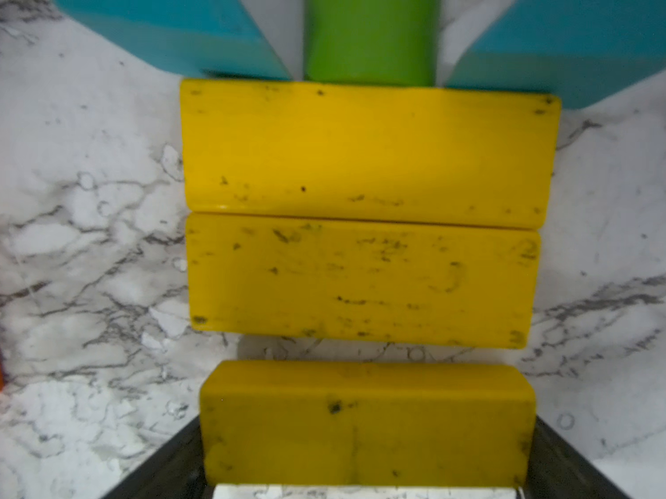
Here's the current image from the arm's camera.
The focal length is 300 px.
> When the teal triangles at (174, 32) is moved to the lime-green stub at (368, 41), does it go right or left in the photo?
right
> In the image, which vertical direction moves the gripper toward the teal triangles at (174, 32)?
up
